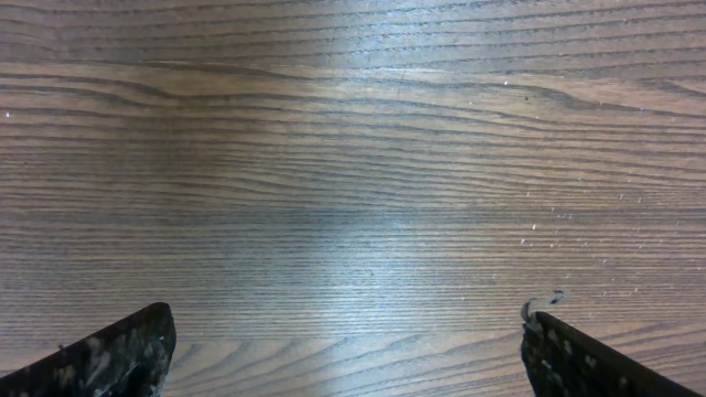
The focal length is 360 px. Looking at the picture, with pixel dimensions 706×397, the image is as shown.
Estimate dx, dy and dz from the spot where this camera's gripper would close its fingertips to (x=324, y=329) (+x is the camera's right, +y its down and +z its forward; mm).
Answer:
(-17, 49, 132)

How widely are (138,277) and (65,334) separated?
64mm

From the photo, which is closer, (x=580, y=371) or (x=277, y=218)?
(x=580, y=371)

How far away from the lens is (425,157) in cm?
18.8

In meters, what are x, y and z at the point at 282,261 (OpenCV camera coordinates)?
(-0.041, 0.036, 0.205)

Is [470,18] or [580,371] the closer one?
[580,371]

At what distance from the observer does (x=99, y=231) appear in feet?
0.617

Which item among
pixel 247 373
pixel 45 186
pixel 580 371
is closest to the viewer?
pixel 580 371

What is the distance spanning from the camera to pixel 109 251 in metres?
0.193

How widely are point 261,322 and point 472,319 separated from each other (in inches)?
5.34

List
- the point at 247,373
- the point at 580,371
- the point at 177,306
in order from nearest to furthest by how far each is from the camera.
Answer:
the point at 580,371 < the point at 177,306 < the point at 247,373

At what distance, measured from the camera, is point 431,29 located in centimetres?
16.4

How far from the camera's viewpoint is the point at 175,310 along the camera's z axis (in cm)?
21.2

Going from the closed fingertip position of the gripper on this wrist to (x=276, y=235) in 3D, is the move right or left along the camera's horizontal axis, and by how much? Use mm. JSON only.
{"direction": "left", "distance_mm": 42}

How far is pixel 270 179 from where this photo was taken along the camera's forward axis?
0.185m

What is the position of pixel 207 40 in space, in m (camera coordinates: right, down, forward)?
(-0.065, -0.070, 0.158)

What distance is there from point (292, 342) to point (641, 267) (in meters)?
0.231

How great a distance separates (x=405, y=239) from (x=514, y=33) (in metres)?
0.118

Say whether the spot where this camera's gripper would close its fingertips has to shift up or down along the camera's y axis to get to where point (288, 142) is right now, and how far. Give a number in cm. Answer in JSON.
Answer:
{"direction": "up", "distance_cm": 6.2}

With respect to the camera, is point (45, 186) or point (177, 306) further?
point (177, 306)

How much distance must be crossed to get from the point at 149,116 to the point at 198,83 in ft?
0.094

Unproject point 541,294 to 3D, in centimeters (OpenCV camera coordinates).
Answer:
(12.2, 6.3, 23.2)

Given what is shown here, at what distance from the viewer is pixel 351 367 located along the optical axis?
243 mm

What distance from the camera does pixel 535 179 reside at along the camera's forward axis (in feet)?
0.652

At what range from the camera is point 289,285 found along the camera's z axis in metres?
0.212

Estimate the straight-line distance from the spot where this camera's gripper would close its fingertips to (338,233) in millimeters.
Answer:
107

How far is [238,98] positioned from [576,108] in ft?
0.560
